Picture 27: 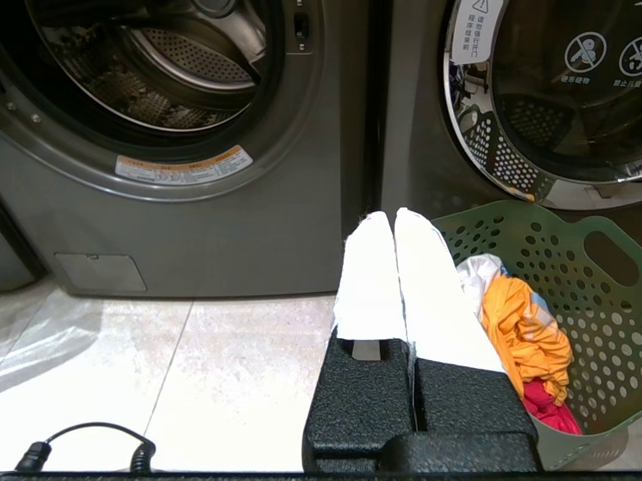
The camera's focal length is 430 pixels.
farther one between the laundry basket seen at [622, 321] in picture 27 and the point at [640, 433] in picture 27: The point at [640, 433] in picture 27
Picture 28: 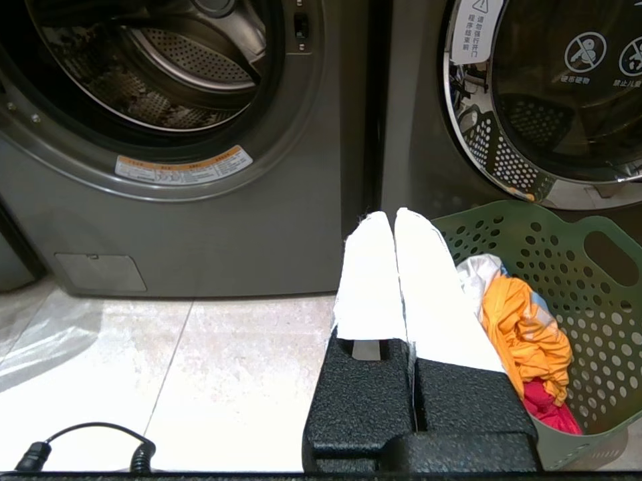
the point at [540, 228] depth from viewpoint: 71.5 centimeters
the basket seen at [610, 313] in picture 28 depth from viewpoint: 62.8 centimeters
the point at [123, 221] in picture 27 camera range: 80.8 centimeters
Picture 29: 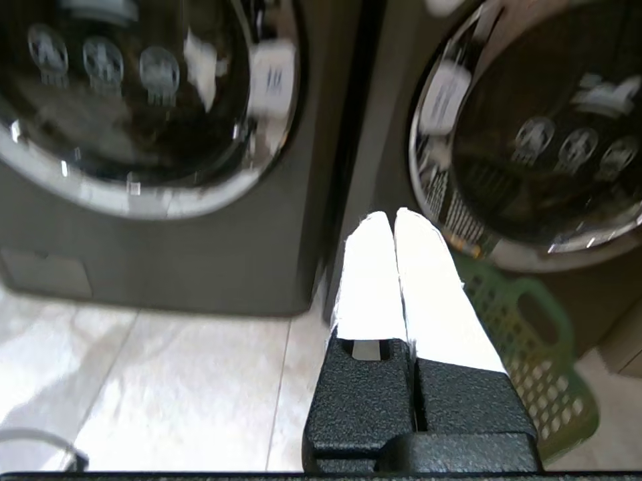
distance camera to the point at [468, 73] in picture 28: 57.9 centimeters
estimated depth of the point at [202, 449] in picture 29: 76.5 centimeters
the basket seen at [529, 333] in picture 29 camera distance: 70.8 centimeters
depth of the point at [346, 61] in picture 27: 62.3 centimeters
